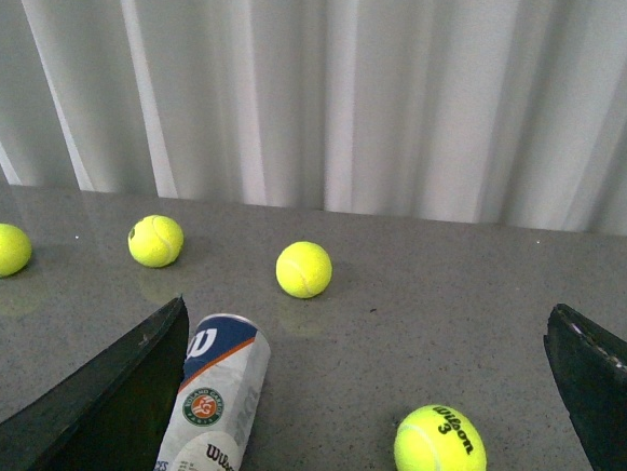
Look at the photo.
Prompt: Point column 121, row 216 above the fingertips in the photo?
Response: yes

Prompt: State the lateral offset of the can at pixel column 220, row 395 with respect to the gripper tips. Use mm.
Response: 88 mm left

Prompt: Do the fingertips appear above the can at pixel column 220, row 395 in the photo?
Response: yes

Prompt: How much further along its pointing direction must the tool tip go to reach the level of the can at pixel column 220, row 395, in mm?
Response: about 139 mm

